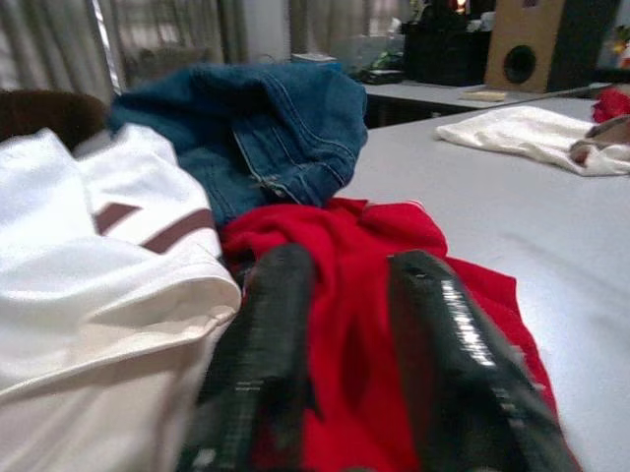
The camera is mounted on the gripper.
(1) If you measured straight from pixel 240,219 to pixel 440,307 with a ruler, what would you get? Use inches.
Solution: Around 7.9 inches.
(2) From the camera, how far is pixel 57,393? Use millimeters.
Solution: Around 114 millimeters.
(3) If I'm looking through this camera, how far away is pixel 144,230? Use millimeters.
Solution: Around 228 millimeters.
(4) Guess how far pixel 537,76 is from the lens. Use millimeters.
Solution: Around 1152 millimeters.
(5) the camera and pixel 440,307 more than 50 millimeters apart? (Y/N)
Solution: Y.
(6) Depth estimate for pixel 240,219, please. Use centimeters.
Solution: Around 25.5 centimeters.
